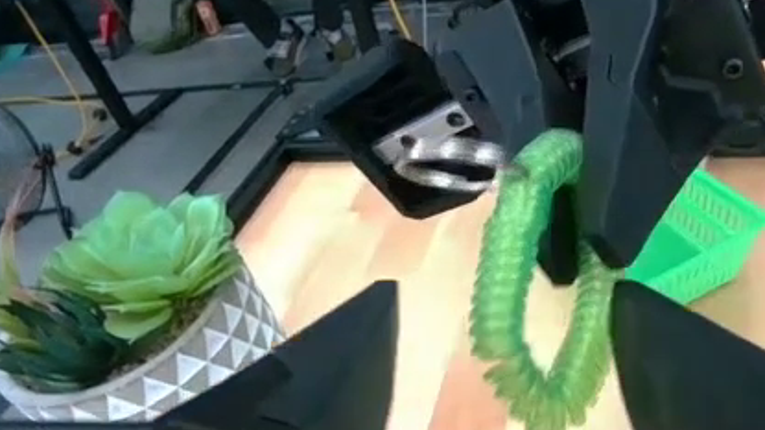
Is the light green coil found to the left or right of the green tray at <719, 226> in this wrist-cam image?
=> left
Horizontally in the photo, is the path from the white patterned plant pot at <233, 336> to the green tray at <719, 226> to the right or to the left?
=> right
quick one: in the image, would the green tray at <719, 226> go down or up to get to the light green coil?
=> down
